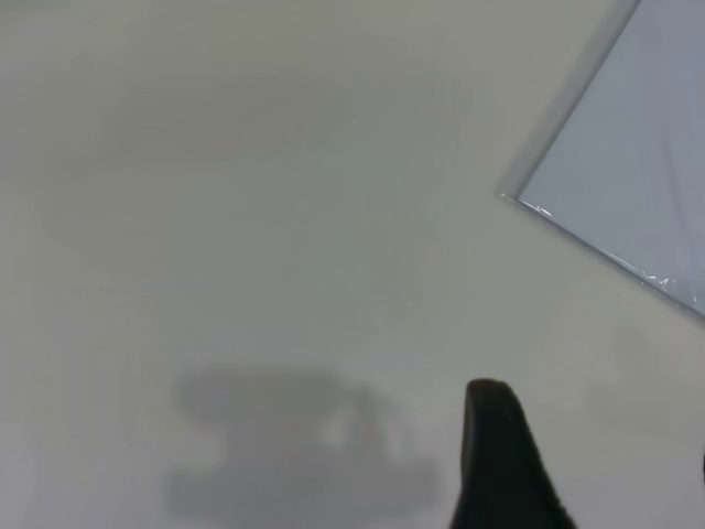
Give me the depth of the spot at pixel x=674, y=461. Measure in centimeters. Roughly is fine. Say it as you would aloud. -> Forty-four centimetres
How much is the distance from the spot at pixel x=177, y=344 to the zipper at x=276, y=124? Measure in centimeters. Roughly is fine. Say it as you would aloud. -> Not in this picture
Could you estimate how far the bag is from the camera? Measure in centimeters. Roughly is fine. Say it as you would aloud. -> Forty-seven centimetres
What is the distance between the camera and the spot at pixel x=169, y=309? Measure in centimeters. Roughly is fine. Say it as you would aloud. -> Forty-three centimetres
